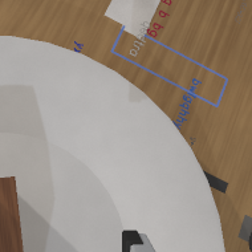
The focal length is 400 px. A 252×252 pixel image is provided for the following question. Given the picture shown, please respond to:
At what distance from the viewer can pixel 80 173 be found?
227mm

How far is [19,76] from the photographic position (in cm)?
22.4

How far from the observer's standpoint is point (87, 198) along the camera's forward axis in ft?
0.73

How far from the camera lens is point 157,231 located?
0.22 metres

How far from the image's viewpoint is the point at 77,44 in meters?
0.26

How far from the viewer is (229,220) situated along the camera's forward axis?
250 millimetres

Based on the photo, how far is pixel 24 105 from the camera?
225mm

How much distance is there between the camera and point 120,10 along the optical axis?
275 millimetres

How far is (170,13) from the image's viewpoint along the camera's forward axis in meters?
0.29
